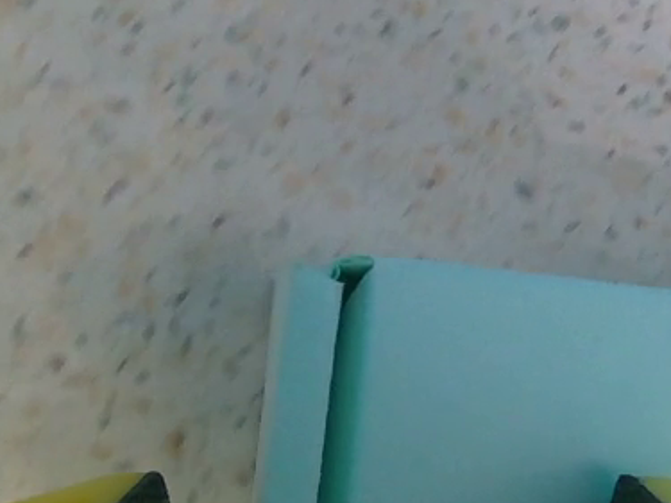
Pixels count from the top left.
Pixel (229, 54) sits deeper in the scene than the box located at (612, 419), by 29 millimeters.
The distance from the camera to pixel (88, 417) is 114 millimeters.
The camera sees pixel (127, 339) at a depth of 116 millimeters.
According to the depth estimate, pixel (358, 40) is 127 millimeters from the camera.
